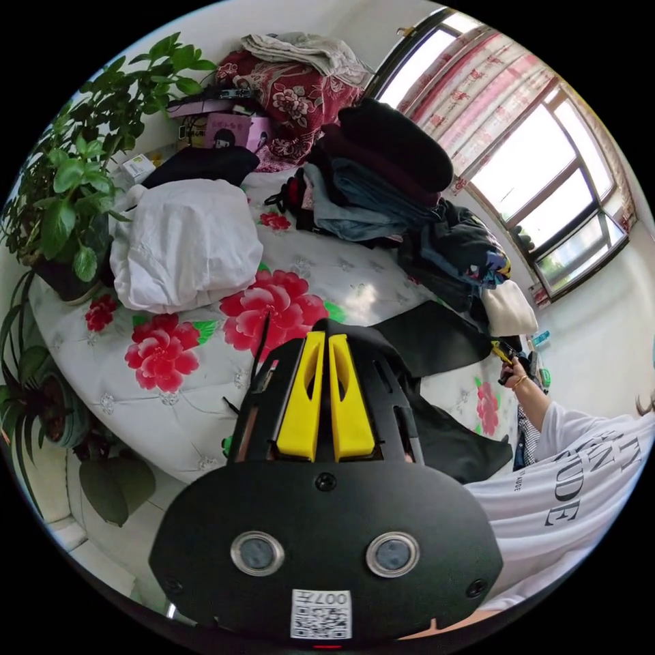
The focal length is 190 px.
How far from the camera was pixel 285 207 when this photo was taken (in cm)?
46.1

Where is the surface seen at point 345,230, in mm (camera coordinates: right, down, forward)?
(40, -266, 462)

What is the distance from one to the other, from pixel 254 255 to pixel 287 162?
0.672 metres

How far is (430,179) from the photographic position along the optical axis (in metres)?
0.328

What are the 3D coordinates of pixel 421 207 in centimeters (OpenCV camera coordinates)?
(24.6, -33.6, 41.8)

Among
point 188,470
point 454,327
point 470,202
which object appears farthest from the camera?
point 470,202

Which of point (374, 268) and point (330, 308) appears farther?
point (374, 268)

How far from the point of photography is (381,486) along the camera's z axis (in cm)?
4.4

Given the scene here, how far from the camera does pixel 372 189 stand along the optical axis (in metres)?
0.358

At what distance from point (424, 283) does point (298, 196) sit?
48.0 cm

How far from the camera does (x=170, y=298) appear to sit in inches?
8.25

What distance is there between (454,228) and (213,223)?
566 mm

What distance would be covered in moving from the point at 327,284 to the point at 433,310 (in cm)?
36.6

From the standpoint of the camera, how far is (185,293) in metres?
0.219

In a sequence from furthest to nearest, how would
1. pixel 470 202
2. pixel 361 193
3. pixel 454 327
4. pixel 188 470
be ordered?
pixel 470 202 → pixel 454 327 → pixel 361 193 → pixel 188 470

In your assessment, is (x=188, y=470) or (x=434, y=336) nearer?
(x=188, y=470)

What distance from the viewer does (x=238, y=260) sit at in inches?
9.90

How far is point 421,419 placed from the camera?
0.367 meters

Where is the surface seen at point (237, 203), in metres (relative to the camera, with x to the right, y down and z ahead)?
(-0.180, -0.249, 0.299)

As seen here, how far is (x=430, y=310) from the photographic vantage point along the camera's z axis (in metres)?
0.547

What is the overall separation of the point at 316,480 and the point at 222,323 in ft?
0.987

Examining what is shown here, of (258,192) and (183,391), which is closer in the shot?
(183,391)

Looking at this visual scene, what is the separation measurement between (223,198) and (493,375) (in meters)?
1.035
